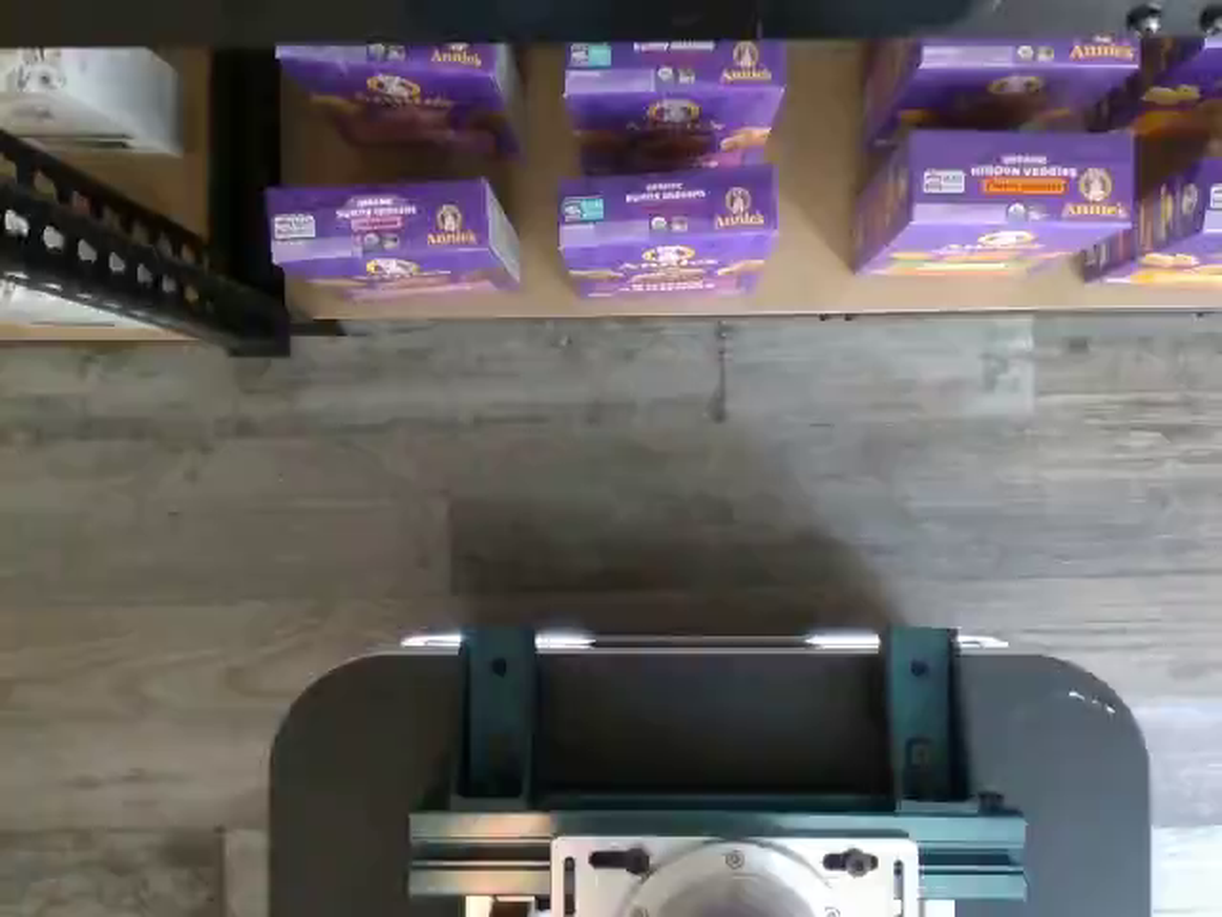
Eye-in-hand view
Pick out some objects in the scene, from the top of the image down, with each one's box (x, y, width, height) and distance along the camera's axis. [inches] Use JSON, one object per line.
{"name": "purple macaroni box", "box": [863, 36, 277, 109], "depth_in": 30.2}
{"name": "purple macaroni box", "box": [1096, 36, 126, 105], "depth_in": 32.1}
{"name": "purple macaroni box", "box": [565, 40, 220, 134], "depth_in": 29.5}
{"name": "purple macaroni box", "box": [277, 44, 242, 113], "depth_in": 30.8}
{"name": "white box", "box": [0, 48, 181, 107], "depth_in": 29.6}
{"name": "black metal shelf frame", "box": [0, 52, 290, 303], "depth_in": 24.5}
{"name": "purple macaroni box", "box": [855, 130, 279, 147], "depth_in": 28.3}
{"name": "purple macaroni box", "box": [1081, 159, 141, 129], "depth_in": 30.1}
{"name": "purple macaroni box", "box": [559, 164, 220, 132], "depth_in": 28.6}
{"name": "purple macaroni box", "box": [265, 180, 254, 118], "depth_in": 28.8}

